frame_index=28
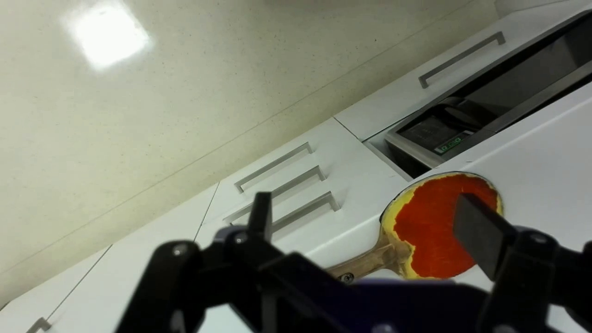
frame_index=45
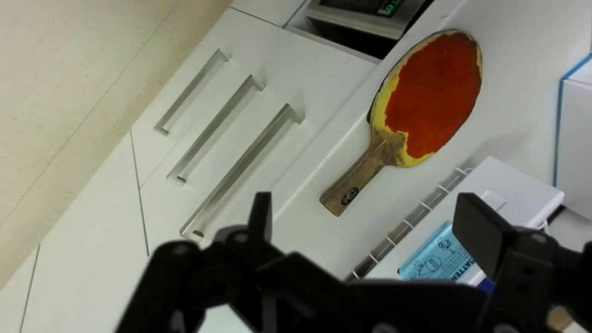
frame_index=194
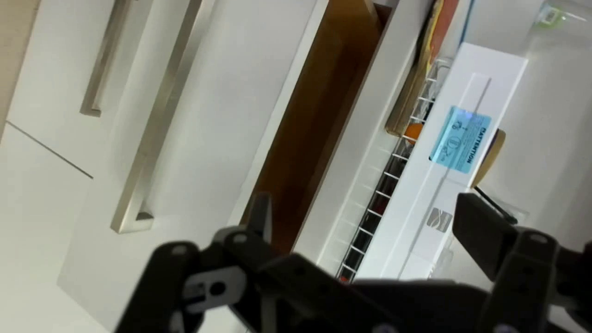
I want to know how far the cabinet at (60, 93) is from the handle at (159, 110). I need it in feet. 1.9 feet
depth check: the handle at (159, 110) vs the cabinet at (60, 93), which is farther The cabinet
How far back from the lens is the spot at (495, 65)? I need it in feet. 1.8 feet
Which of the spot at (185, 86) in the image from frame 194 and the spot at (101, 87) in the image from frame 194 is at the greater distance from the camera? The spot at (101, 87) in the image from frame 194
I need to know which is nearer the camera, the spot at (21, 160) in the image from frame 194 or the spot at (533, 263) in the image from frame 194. The spot at (533, 263) in the image from frame 194
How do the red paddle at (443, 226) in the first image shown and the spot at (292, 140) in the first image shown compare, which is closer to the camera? The red paddle at (443, 226) in the first image shown
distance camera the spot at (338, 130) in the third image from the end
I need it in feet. 3.4 feet
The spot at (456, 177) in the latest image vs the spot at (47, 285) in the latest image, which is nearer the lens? The spot at (456, 177) in the latest image
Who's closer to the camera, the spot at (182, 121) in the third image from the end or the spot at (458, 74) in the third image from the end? The spot at (458, 74) in the third image from the end
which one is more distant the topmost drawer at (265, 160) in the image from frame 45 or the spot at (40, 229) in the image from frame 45 The spot at (40, 229) in the image from frame 45
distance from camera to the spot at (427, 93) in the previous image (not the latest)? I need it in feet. 1.3 feet
